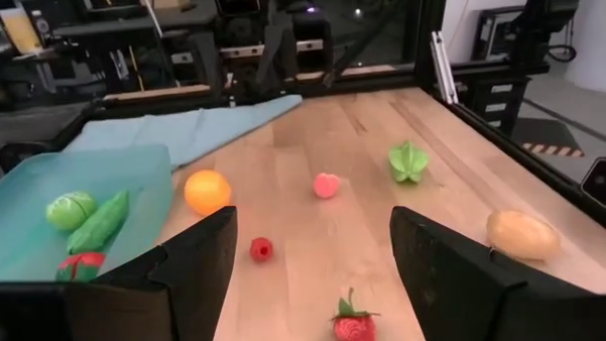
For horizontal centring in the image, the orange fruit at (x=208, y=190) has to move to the right.
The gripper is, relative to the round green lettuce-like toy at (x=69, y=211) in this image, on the right.
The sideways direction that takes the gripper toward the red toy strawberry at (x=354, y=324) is right.
